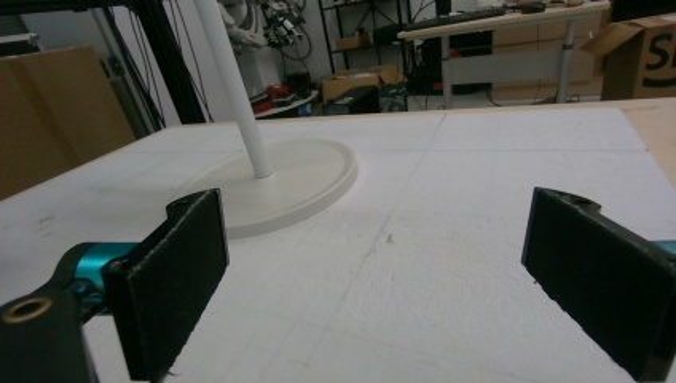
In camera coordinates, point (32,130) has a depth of 56.3 inches.
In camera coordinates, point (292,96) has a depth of 126.2 inches.
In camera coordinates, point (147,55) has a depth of 54.6 inches.
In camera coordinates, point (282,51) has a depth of 140.7 inches.
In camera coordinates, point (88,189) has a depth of 19.9 inches.
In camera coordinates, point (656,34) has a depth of 48.3 inches.
